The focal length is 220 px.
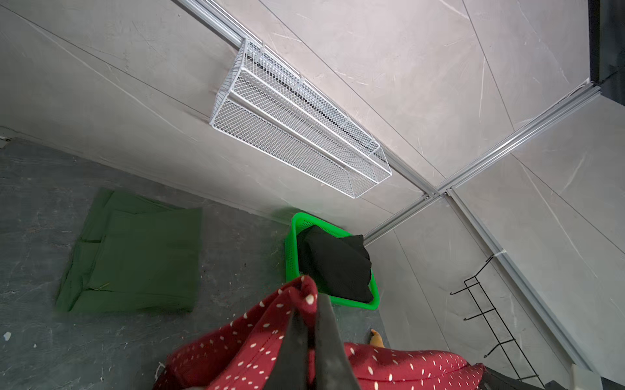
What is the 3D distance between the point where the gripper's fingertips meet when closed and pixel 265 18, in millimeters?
464

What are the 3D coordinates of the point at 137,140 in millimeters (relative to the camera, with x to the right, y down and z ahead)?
(-415, -102, 520)

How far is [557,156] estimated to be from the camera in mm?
673

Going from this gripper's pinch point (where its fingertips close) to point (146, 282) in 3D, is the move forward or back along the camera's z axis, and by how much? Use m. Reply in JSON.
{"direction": "forward", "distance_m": 0.320}

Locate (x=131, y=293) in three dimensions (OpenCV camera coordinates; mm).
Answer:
(-324, 181, 392)

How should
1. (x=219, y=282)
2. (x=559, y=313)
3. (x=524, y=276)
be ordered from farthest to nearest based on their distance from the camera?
(x=524, y=276) > (x=559, y=313) > (x=219, y=282)

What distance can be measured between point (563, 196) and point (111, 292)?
1123 mm

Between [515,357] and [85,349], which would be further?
[515,357]

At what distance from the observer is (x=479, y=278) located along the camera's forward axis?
2.389ft

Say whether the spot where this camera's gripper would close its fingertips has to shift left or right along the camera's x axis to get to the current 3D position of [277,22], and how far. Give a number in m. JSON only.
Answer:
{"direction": "left", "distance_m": 0.065}

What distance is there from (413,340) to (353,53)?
0.93m

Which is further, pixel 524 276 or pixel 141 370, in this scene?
pixel 524 276

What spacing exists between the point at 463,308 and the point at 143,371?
0.88m

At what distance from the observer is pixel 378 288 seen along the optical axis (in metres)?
0.98

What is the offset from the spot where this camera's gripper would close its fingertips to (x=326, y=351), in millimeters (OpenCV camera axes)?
(4, -3, -29)

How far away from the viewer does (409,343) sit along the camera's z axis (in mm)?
825

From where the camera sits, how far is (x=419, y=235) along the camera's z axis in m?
0.92

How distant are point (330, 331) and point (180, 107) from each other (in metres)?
0.55

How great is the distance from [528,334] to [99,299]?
101.4 centimetres

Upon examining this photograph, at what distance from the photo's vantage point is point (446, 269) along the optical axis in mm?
806

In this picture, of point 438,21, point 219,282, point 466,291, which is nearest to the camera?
point 438,21

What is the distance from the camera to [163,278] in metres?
0.44

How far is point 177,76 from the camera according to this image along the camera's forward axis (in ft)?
1.46

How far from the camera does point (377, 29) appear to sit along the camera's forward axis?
1.464 feet

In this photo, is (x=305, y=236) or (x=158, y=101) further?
(x=305, y=236)

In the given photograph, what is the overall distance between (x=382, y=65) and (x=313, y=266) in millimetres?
537

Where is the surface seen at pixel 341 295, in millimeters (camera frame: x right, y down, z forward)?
(90, 314, 669)
